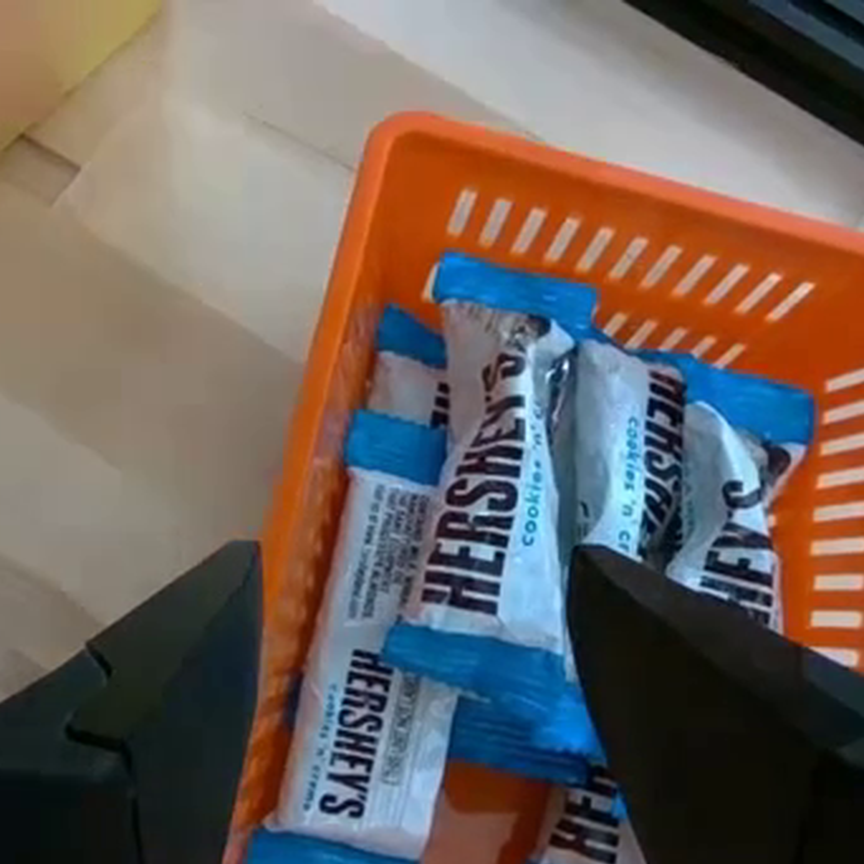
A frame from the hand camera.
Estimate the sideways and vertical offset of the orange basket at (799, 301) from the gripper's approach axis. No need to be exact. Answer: Aligning the claw with the orange basket at (799, 301) in the tool frame takes 79 mm right and 25 mm up.
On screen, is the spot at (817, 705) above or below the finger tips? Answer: The spot at (817, 705) appears below the finger tips in the image.
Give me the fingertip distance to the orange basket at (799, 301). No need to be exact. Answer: The orange basket at (799, 301) sits 109 mm from the gripper's fingertips.
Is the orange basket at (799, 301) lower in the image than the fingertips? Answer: No.
